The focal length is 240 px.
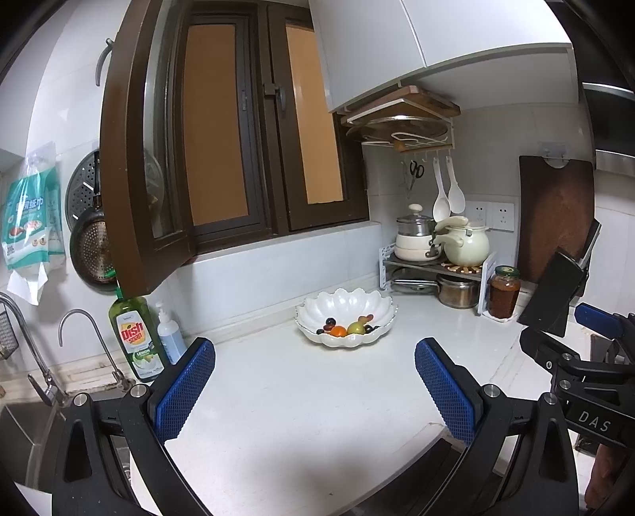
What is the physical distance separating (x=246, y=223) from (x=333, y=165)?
1.325 feet

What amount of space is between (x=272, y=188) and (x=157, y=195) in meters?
0.370

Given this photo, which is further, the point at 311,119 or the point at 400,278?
the point at 400,278

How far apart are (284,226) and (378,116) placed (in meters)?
0.462

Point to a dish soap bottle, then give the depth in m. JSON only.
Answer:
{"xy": [136, 337], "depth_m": 0.453}

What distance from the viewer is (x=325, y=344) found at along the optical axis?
571mm

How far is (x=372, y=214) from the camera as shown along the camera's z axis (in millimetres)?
957

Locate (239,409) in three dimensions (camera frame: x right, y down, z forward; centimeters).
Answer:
(-15.0, 28.1, 41.5)

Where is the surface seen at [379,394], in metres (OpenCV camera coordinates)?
(0.126, 0.245, 0.423)

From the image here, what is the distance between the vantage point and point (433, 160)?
686mm

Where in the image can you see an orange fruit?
[338, 331]

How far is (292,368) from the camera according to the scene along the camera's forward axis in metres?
0.539

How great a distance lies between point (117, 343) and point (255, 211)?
0.633m

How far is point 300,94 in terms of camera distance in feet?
2.472

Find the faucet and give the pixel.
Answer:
(100, 336)

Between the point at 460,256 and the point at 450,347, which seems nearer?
the point at 450,347

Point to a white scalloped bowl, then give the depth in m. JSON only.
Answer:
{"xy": [345, 308], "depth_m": 0.762}

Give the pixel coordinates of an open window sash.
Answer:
(131, 158)

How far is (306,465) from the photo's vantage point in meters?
0.287

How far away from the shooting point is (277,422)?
1.253 ft

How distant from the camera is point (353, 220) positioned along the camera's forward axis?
93.8cm

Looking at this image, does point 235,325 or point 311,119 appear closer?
point 235,325

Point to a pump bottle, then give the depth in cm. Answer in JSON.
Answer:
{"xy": [170, 335], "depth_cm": 51.3}
